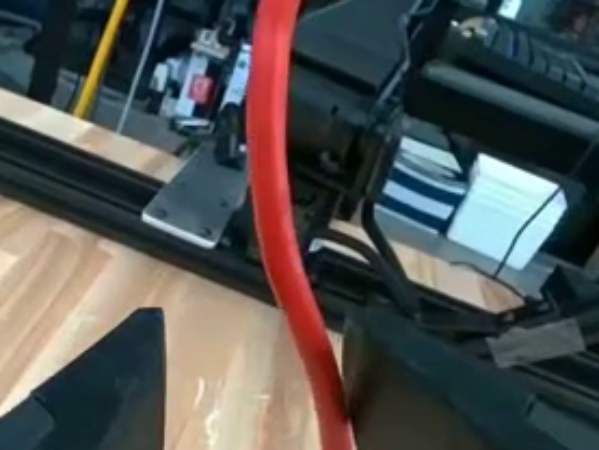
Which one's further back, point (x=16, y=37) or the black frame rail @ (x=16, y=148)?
Point (x=16, y=37)
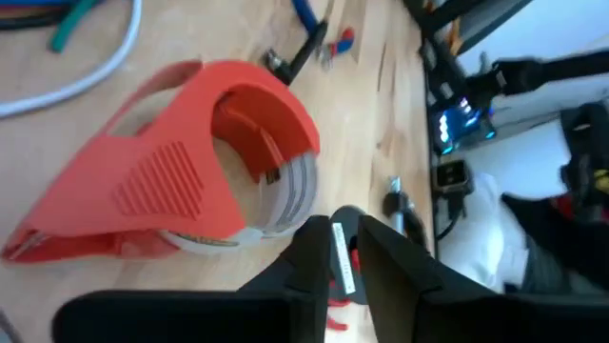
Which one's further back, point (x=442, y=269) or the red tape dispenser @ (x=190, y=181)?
The red tape dispenser @ (x=190, y=181)
